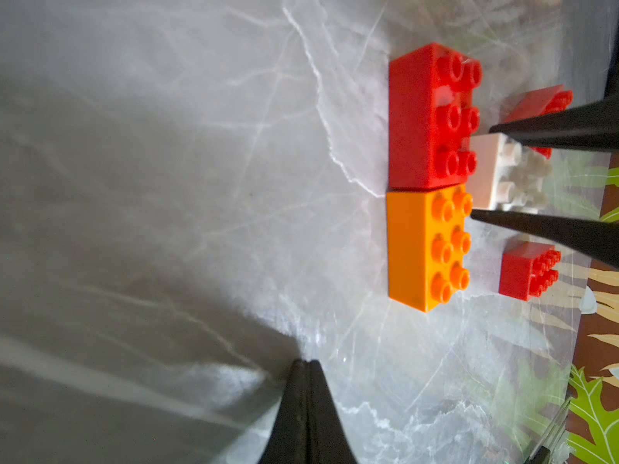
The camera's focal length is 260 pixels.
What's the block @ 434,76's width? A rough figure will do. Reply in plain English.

Edge to edge, the block @ 434,76 spans 4 cm.

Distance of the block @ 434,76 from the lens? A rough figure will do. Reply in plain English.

From the lens, the block @ 434,76 is about 9 cm away.

